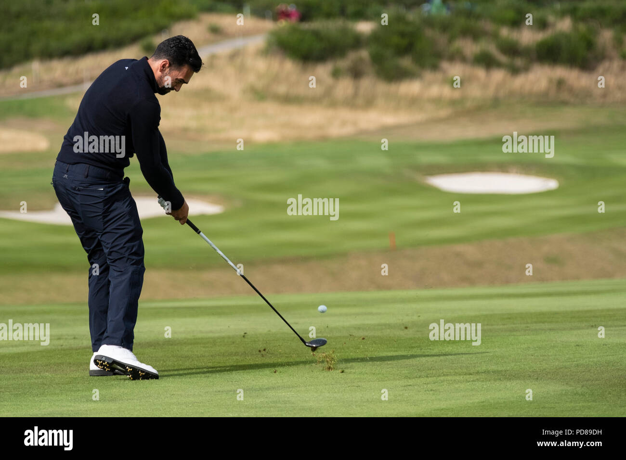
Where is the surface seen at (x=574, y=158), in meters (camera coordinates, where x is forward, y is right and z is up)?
(27.52, 7.72, 2.11)

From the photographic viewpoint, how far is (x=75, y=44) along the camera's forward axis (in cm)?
4938

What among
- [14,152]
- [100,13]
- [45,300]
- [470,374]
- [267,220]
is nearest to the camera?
[470,374]

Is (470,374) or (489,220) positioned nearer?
(470,374)

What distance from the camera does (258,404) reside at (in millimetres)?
5129

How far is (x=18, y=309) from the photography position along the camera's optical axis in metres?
12.6

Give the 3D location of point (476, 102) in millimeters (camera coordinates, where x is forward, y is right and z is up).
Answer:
(40312, 7056, 5513)

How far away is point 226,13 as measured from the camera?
57.9 m

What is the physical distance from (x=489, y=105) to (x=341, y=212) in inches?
800

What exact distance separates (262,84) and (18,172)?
16844mm

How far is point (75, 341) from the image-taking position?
8.92 meters

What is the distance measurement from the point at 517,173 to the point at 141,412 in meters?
21.8

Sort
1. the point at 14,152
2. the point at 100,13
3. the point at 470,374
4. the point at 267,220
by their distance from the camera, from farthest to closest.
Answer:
the point at 100,13
the point at 14,152
the point at 267,220
the point at 470,374

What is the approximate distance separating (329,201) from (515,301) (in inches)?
404

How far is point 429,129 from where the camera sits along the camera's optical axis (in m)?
37.1

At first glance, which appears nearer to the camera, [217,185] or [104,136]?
[104,136]

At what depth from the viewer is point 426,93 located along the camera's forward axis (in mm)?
41281

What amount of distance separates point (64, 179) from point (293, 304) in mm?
6557

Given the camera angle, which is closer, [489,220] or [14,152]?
[489,220]

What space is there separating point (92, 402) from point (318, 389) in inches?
52.0

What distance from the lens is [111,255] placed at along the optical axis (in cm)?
637

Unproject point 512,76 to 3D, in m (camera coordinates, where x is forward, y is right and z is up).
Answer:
(42.31, 9.05, 6.97)

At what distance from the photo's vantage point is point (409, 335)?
8.70 meters
